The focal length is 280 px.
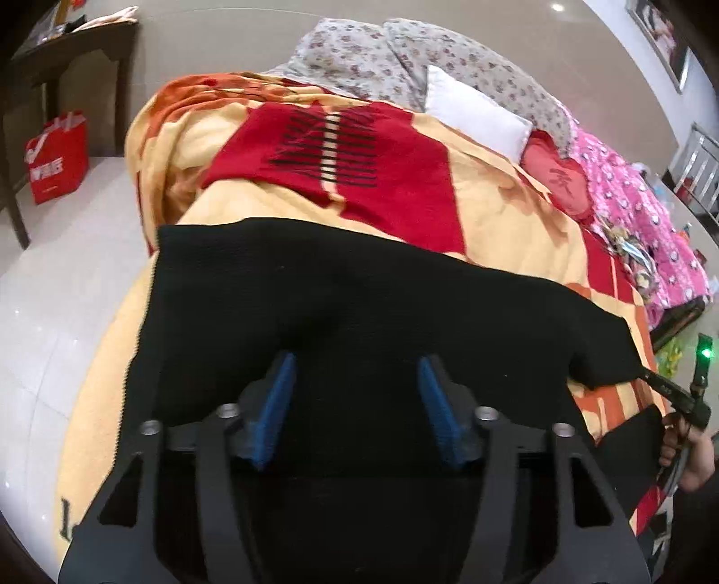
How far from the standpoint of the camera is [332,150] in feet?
0.80

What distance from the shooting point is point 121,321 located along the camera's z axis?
10.7 centimetres

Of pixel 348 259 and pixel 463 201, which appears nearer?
pixel 348 259

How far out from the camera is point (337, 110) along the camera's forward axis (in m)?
0.24

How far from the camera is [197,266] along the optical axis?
0.383ft

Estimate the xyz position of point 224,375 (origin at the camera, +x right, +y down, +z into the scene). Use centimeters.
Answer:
(-5.1, 3.2, 9.6)

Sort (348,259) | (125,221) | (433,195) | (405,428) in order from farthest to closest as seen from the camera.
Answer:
1. (125,221)
2. (433,195)
3. (348,259)
4. (405,428)

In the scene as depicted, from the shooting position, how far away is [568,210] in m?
0.74

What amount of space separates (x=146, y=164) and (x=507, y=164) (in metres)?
0.59

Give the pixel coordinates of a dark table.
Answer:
[67,59]

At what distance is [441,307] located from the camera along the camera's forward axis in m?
0.15

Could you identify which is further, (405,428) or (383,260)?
(383,260)

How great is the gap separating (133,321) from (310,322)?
0.10 m

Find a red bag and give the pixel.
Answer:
(56, 157)

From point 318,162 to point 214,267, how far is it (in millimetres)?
170

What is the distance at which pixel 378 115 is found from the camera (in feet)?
0.85

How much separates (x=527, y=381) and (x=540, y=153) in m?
1.01

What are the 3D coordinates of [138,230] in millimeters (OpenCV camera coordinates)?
(-776, -227, 747)

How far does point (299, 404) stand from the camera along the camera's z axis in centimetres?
10.6
